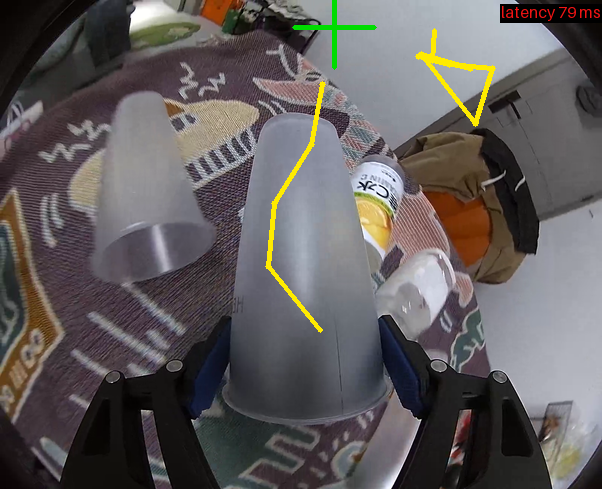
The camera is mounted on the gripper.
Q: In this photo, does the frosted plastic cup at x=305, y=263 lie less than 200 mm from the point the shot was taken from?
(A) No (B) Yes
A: (B) Yes
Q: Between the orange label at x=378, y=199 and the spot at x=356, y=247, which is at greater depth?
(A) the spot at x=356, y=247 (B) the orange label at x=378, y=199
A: (B) the orange label at x=378, y=199
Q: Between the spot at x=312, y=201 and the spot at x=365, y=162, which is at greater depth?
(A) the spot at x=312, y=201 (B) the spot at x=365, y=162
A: (B) the spot at x=365, y=162
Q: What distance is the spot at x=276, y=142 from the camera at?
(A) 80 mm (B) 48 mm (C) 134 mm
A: (C) 134 mm
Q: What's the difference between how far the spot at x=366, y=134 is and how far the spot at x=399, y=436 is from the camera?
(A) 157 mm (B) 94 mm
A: (B) 94 mm
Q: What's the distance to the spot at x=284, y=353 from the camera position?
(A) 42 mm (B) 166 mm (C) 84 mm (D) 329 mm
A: (C) 84 mm
